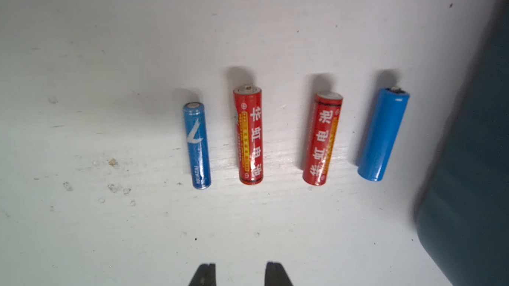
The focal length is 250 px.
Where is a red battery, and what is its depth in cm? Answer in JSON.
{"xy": [327, 100], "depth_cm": 11.9}
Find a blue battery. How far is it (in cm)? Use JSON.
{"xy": [392, 103], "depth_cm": 12.4}
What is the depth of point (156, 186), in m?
0.14
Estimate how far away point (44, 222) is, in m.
0.14
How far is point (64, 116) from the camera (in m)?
0.12
